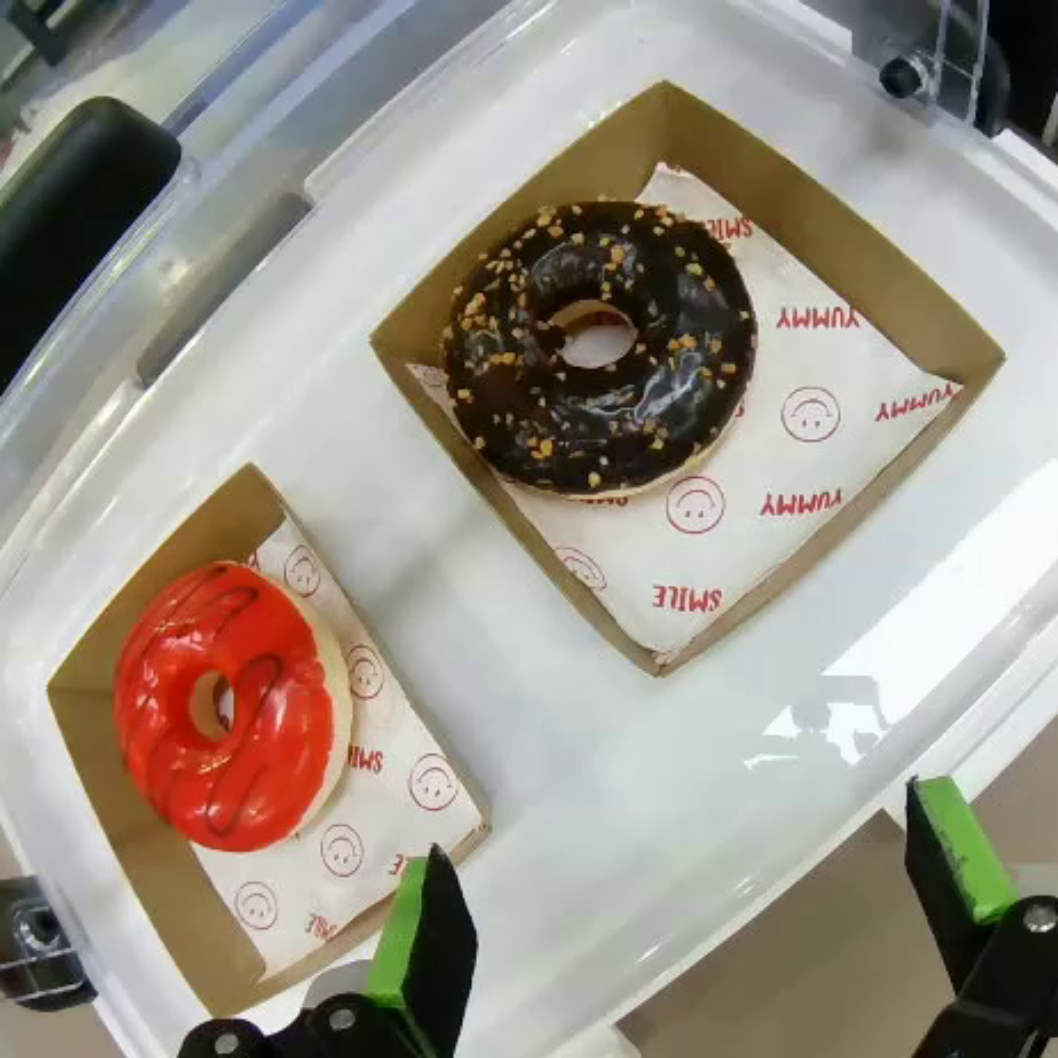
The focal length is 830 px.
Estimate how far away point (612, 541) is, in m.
0.24
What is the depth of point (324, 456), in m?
0.27
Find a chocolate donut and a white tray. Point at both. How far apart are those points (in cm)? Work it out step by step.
Chocolate donut: at (569, 429), depth ≈ 22.6 cm
White tray: at (656, 802), depth ≈ 23.3 cm
Gap across the image ≈ 10.9 cm
Depth gap = 23.3 - 22.6 = 0.7 cm
Straight-line distance = √(gap across the image² + depth gap²) = √(10.9² + 0.7²) = 10.9 cm
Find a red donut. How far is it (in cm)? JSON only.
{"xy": [239, 788], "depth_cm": 23.1}
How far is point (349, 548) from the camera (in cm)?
26.7
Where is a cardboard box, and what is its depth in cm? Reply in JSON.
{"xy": [667, 124], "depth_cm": 24.0}
